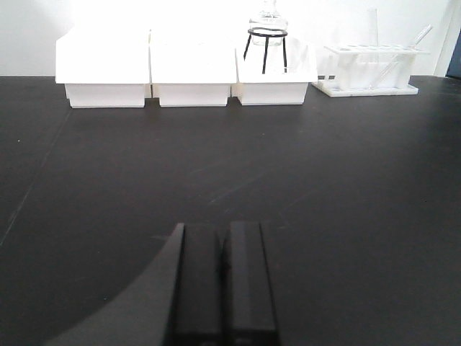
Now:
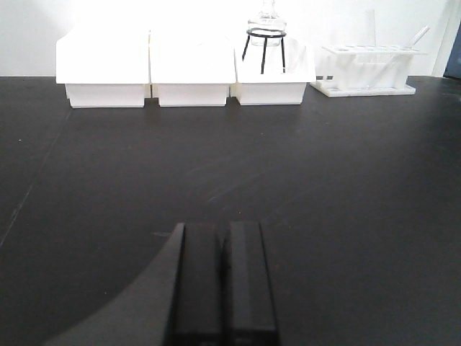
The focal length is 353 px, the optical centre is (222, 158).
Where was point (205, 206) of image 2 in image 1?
[206, 208]
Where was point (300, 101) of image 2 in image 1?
[301, 102]
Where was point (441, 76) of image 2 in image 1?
[444, 76]
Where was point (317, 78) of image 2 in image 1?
[319, 77]
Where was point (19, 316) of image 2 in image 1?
[17, 321]
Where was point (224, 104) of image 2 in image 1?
[225, 104]
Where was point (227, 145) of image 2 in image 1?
[228, 146]
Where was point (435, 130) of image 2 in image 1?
[438, 131]
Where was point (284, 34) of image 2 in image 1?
[286, 33]
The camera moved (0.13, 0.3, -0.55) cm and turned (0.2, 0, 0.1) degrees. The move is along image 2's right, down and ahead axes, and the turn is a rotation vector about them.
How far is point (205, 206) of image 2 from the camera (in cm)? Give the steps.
In image 1: (206, 208)
Lens distortion: small
Corrected for the turn = (206, 208) rotated by (-0.2, 0, -0.1) degrees = (206, 209)
Parallax in y = 209 - 206 = 3 px, too small to triangulate
Estimated depth: about 40.3 cm
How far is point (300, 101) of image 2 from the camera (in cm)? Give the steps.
In image 1: (301, 102)
Lens distortion: small
Corrected for the turn = (301, 102) rotated by (-0.2, 0, -0.1) degrees = (301, 103)
Parallax in y = 103 - 101 = 2 px, too small to triangulate
Estimated depth: about 72.1 cm
